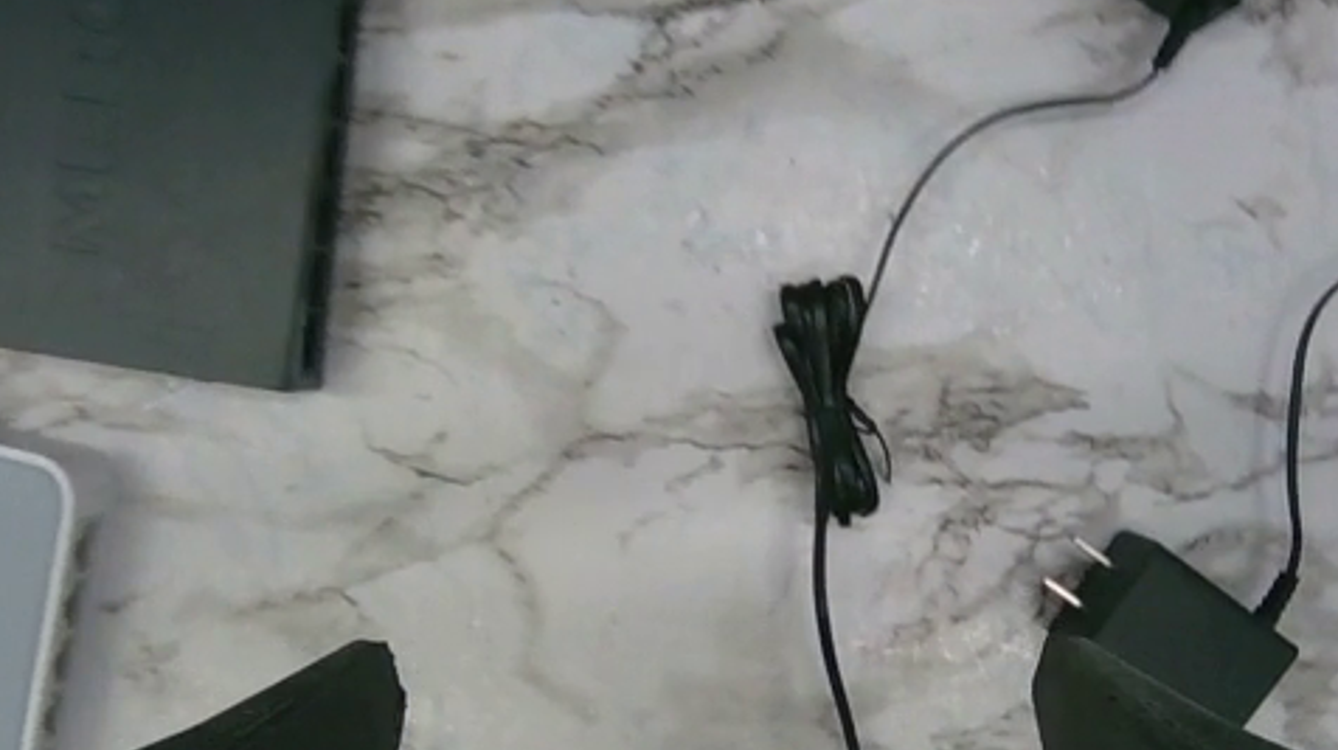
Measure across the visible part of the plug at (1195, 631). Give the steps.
Physical size ≈ 5.4 cm
Edges: (1082, 582), (1282, 670)
Size in pixels = √((1282 - 1082)² + (670 - 582)²) = 219 px
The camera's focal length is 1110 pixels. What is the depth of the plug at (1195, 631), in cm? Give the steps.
Depth = focal length × physical size / size in pixels = 1110 × 5.4 / 219 = 27.4 cm
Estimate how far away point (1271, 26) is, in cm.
28.0
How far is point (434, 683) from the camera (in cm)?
29.0
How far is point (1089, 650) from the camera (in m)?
0.136
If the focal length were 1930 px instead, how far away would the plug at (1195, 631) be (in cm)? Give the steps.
Depth = focal length × physical size / size in pixels = 1930 × 5.4 / 219 = 47.6 cm
